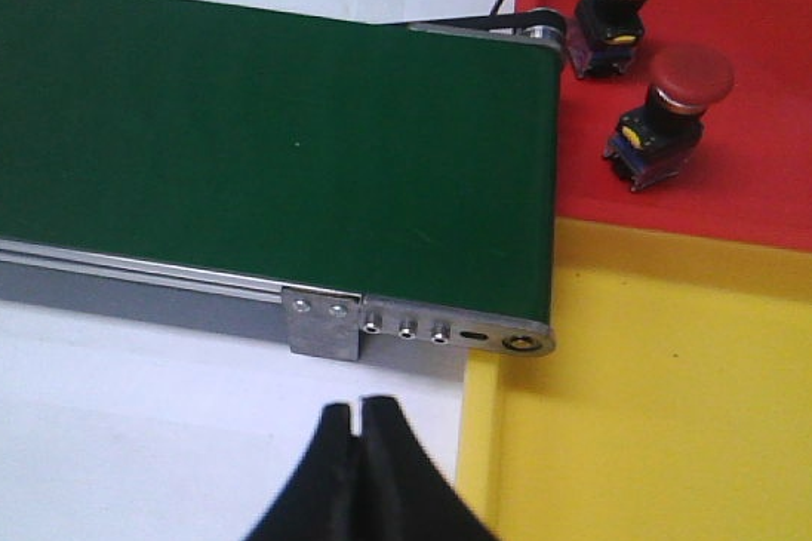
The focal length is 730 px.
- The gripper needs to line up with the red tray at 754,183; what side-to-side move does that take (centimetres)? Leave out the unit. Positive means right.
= +21.9
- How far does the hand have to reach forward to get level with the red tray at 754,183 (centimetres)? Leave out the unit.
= 30.3
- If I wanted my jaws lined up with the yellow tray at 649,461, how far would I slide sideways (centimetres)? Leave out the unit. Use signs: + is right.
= +13.1
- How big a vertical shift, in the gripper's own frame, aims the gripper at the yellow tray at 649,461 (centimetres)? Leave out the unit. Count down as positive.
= +13.4
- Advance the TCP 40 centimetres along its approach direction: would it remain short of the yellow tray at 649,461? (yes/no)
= no
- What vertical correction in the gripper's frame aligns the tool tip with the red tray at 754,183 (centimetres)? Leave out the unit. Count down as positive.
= +3.4
